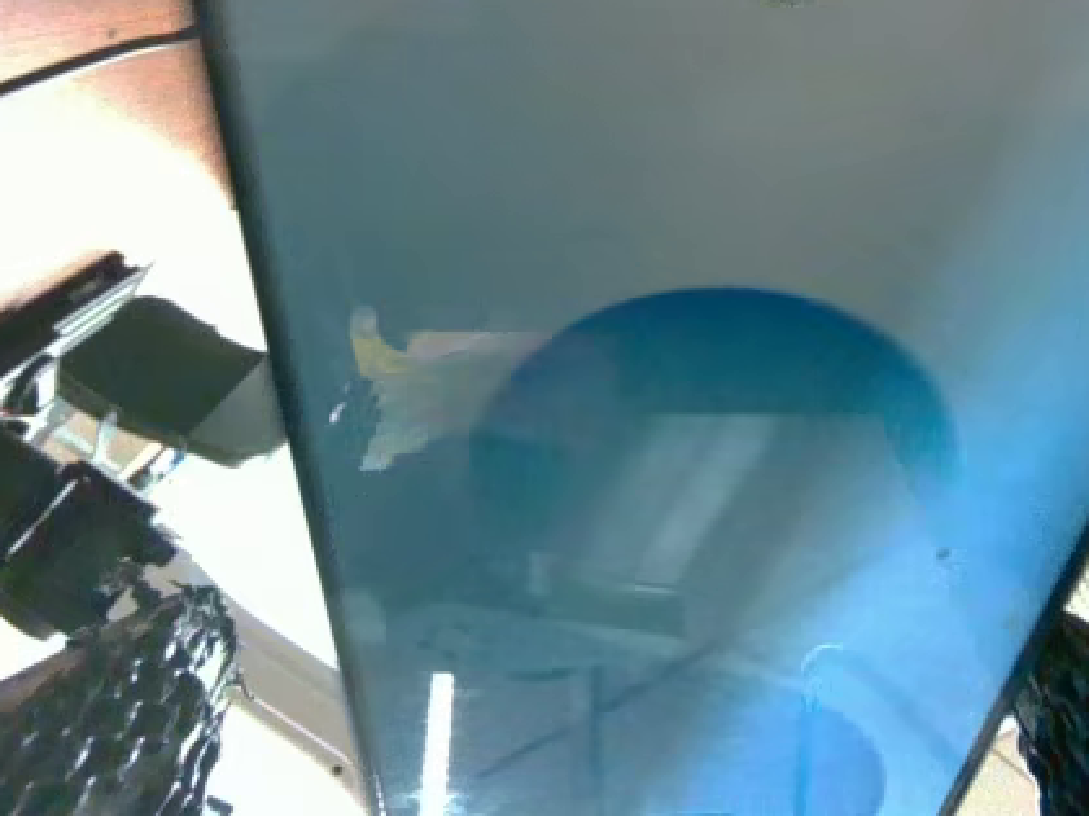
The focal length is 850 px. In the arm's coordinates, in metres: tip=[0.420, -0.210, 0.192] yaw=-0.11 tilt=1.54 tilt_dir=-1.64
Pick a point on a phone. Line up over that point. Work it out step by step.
Phone: pixel (758, 182)
Spot straight below the gripper: (628, 649)
Error right in the picture ~ 0.049 m
Error up in the picture ~ 0.012 m
Picture right, in the arm's axes = (cos(yaw), sin(yaw)) = (cos(-0.11), sin(-0.11)) = (0.994, -0.110)
Picture up, in the arm's axes = (-sin(yaw), cos(yaw)) = (0.110, 0.994)
Move = error right * picture right + error up * picture up = 0.049 * (0.994, -0.110) + 0.012 * (0.110, 0.994) = (0.050, 0.007) m
New position = tip + move = (0.420, -0.210) + (0.050, 0.007) = (0.470, -0.203) m
Length of the move = sqrt(0.050**2 + 0.007**2) = 0.050 m
Lined up before moving (within 0.02 m)? 0.050 >= 0.02, so no
